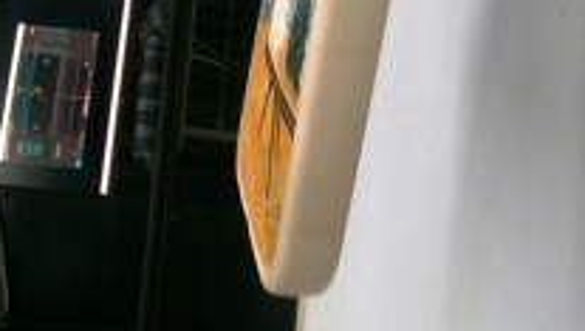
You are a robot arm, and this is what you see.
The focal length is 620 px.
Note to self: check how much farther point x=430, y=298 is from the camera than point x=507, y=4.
1.4 inches
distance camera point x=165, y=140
44.4 inches
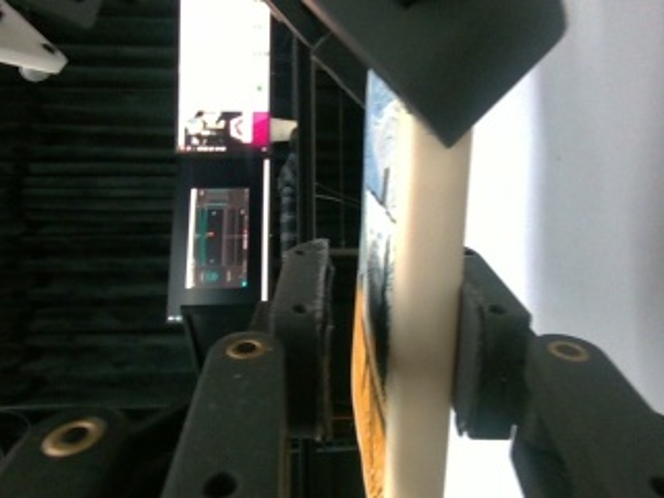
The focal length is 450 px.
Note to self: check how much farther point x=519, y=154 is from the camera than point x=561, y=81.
1.4 inches
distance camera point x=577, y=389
2.5 inches
